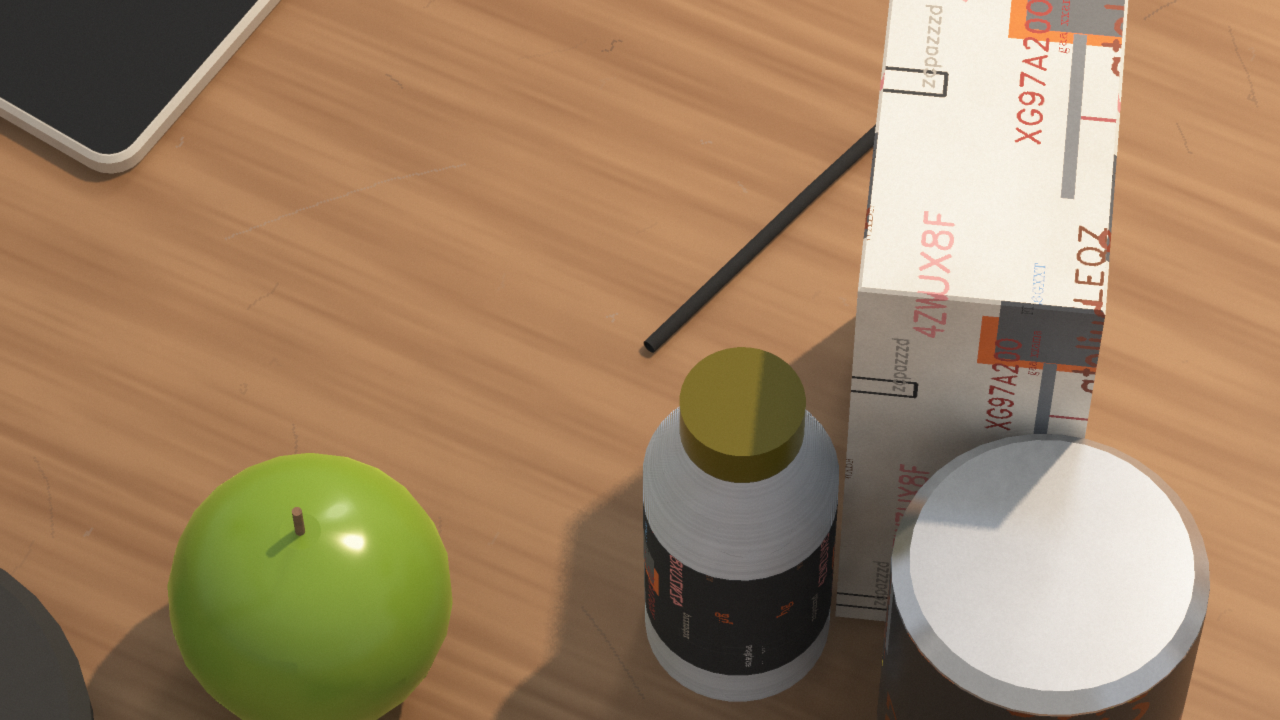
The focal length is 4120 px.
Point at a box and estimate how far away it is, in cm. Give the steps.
Position in the image: (977, 250)
Edges: (857, 299), (1104, 317)
Apparent size = √((1104 - 857)² + (317 - 299)²) = 248 px
Real size ≈ 5.6 cm
Depth = focal length × real size / apparent size = 4120 × 5.6 / 248 = 93.0 cm
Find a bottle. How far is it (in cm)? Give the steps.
Position in the image: (739, 529)
Edges: (643, 524), (836, 524)
Apparent size = 836 - 643 = 193 px
Real size ≈ 4.7 cm
Depth = focal length × real size / apparent size = 4120 × 4.7 / 193 = 100.3 cm
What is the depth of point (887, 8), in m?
1.171
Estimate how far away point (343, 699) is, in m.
1.015
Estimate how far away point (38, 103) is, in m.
1.147
